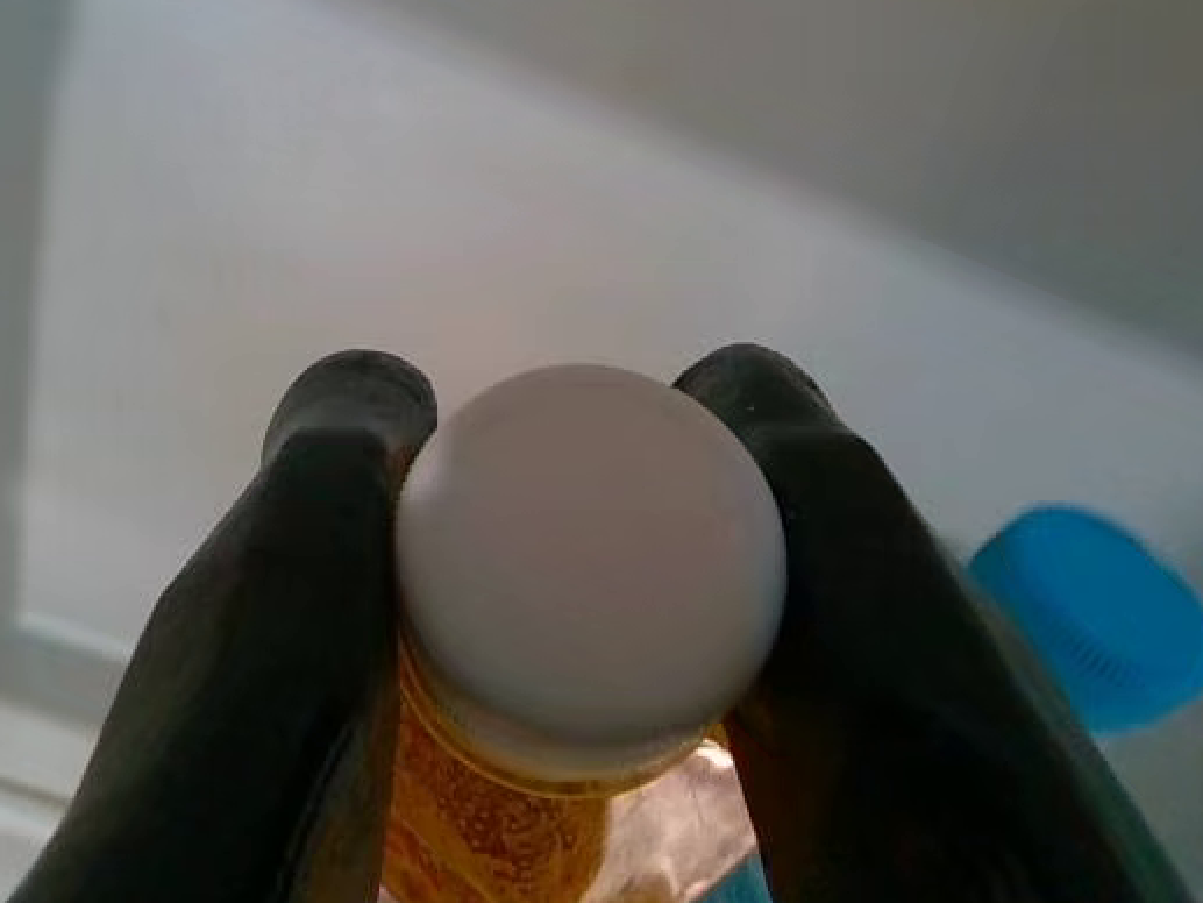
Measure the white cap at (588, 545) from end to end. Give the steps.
Physical span: about 3.1 cm
Edges: (563, 366), (621, 776)
Apparent span = sqrt((621 - 563)^2 + (776 - 366)^2) = 414 px
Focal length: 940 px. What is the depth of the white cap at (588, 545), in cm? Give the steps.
Distance = focal length * physical span / apparent span = 940 * 3.1 / 414 = 7.0 cm
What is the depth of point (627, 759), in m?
0.065
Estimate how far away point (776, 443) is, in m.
0.076
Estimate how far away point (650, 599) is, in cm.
6.5
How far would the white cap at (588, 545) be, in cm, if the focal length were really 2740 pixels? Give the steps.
Distance = focal length * physical span / apparent span = 2740 * 3.1 / 414 = 20.5 cm
